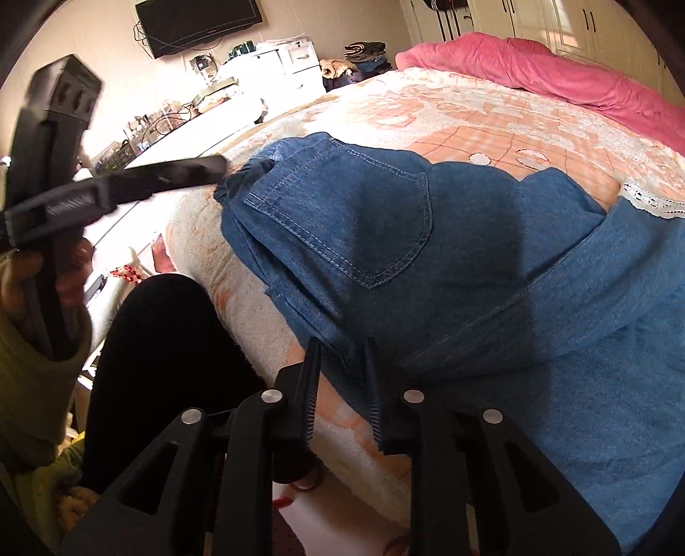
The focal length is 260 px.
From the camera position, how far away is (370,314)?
127 millimetres

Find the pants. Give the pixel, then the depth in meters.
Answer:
[450,265], 0.127 meters

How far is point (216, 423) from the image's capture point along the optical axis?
6.3 cm

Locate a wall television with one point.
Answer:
(201, 21)

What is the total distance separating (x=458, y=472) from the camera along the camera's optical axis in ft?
0.14

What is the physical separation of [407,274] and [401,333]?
3.2cm

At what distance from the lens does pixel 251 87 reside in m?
1.10

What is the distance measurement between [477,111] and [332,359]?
45.7cm

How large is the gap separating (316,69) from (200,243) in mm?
1662

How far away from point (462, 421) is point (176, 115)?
5.478 ft

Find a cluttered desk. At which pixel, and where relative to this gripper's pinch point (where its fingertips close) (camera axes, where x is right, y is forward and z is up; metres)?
(171, 128), offset (-0.927, 0.897, 0.881)

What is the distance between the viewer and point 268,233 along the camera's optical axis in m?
0.15

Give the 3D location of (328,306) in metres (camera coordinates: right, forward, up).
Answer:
(-0.006, 0.131, -0.012)

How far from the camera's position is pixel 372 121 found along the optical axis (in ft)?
1.21

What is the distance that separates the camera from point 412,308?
123mm

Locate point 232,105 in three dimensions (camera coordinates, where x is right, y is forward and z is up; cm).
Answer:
(-56.2, 105.2, 92.2)

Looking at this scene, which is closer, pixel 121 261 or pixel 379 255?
pixel 379 255

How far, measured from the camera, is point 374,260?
0.466 feet

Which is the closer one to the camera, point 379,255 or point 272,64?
point 379,255

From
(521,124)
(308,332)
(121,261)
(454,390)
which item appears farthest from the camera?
(121,261)
